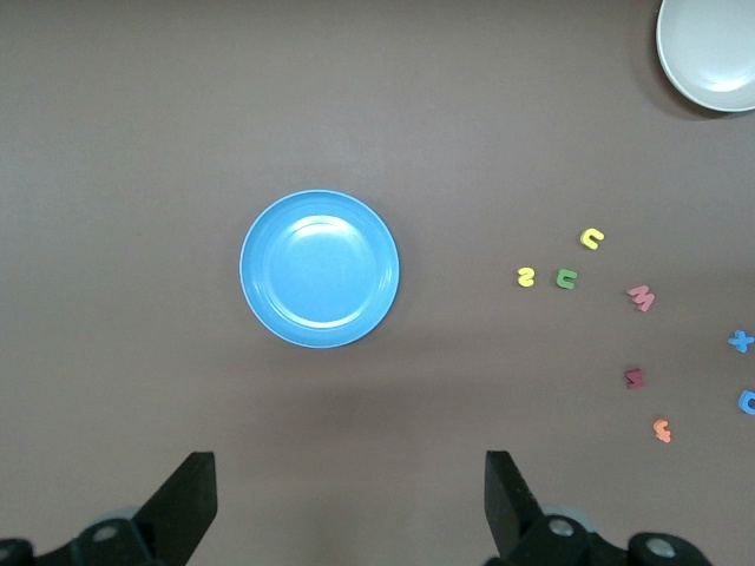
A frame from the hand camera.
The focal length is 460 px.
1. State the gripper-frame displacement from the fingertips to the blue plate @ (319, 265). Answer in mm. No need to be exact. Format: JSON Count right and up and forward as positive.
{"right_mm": -69, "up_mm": 54, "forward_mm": 425}
